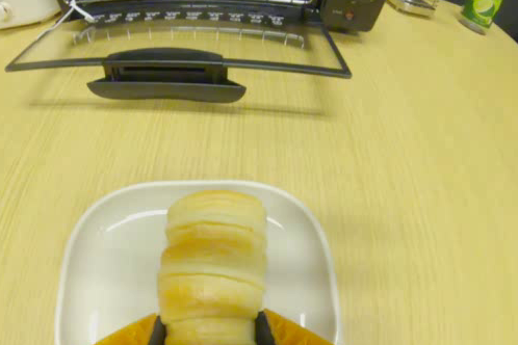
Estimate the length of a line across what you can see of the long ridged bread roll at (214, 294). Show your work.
Real size ≈ 4.3 cm
Edges: (156, 294), (263, 294)
Apparent size = 263 − 156 = 107 px
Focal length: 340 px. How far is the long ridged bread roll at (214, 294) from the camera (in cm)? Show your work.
Depth = focal length × real size ÷ apparent size = 340 × 4.3 ÷ 107 = 13.7 cm
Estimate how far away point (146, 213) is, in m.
0.19
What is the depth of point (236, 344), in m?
0.12
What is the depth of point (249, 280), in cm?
13.1
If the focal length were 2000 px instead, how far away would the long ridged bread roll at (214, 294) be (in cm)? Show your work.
Depth = focal length × real size ÷ apparent size = 2000 × 4.3 ÷ 107 = 80.4 cm
